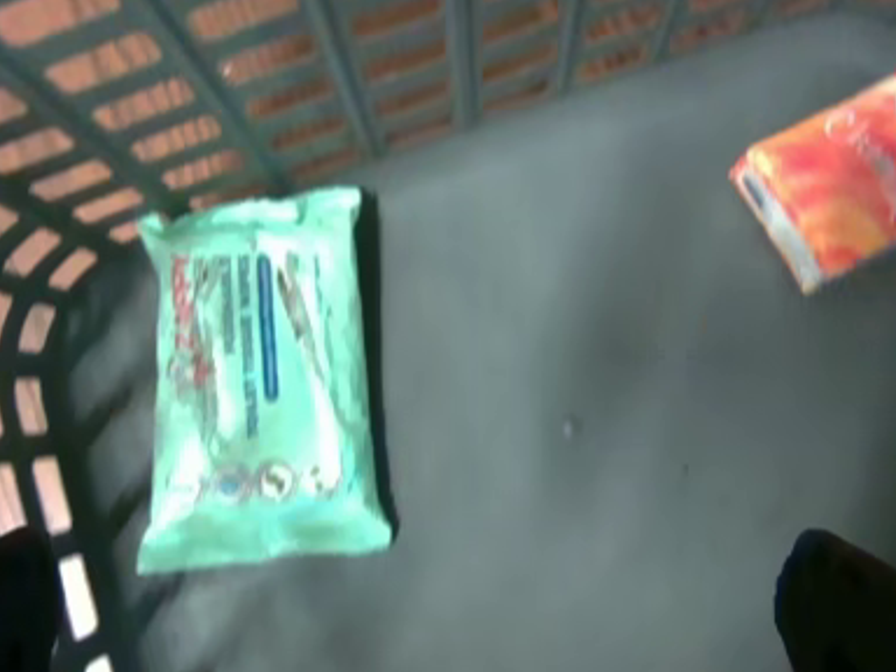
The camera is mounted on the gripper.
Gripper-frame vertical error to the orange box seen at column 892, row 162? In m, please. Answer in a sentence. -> In the wrist camera image, the vertical offset of the orange box from the gripper's pointing line is 0.006 meters up.
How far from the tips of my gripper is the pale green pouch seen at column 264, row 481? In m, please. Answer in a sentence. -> The pale green pouch lies roughly 0.171 meters from the fingertips.
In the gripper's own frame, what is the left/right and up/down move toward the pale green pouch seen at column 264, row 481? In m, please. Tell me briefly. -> Go 0.050 meters to the left and 0.094 meters down.
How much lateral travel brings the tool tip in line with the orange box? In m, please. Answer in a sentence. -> The left/right displacement of the orange box relative to the tool tip is 0.158 meters to the right.
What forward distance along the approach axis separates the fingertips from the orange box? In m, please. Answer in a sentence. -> Looking down the gripper's axis, the fingertips are behind the orange box by 0.174 meters.
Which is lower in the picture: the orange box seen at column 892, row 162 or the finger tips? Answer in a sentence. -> The finger tips are lower in the picture.
